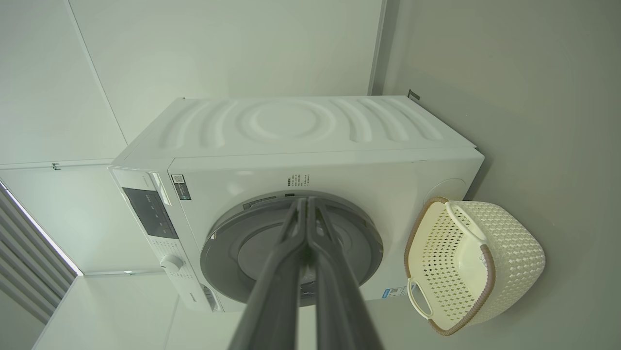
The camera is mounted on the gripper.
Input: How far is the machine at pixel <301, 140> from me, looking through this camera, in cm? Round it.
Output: I'd say 55 centimeters.
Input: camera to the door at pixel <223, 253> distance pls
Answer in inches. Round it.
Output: Somewhere near 22 inches.
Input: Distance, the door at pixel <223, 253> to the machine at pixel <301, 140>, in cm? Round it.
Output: My estimate is 32 centimeters.
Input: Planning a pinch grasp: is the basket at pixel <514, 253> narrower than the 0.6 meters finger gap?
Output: Yes
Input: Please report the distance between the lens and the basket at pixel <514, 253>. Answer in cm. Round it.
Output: The depth is 40 centimeters.
